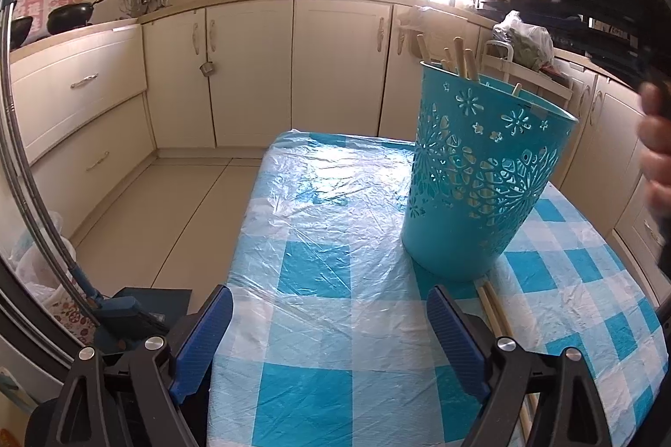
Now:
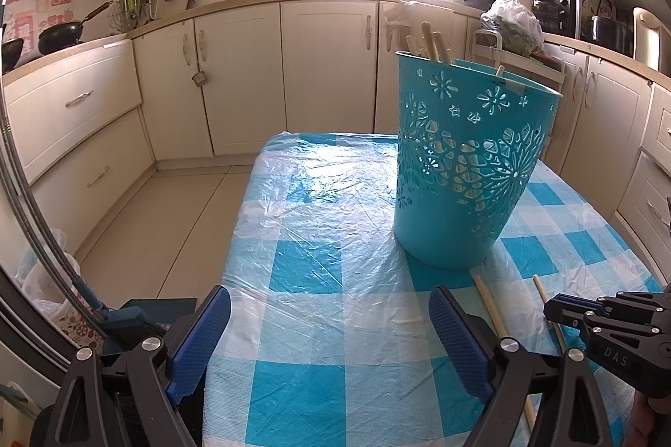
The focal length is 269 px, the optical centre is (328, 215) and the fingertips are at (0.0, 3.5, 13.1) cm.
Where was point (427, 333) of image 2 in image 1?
[431, 340]
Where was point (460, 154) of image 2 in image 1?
[479, 170]
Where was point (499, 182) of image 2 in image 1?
[512, 200]
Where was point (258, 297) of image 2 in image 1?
[265, 298]
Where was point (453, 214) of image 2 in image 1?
[464, 227]
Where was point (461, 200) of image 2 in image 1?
[473, 214]
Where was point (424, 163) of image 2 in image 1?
[442, 176]
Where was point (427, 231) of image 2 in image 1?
[436, 242]
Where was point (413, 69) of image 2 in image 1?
[440, 83]
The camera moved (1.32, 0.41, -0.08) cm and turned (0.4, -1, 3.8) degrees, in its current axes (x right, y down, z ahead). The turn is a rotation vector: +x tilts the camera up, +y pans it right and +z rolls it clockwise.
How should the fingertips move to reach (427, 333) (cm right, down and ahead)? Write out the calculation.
In image 1: (431, 340)
Lens distortion: too large to triangulate
Depth by eye ≈ 16.3 cm
Right of the camera ≈ 6.8 cm
Down from the camera ≈ 8.1 cm
From the fingertips = (right, down, depth) − fingertips = (6.8, 8.1, 16.3) − (0.0, 3.5, 13.1) = (6.8, 4.6, 3.2) cm
Between the fingers? no
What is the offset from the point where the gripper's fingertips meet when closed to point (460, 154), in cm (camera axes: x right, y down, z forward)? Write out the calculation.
In image 1: (479, 170)
Lens distortion: too large to triangulate
Depth by eye ≈ 14.3 cm
Right of the camera ≈ 7.9 cm
Down from the camera ≈ -3.6 cm
From the fingertips = (right, down, depth) − fingertips = (7.9, -3.6, 14.3) − (0.0, 3.5, 13.1) = (7.9, -7.1, 1.2) cm
Between the fingers? no
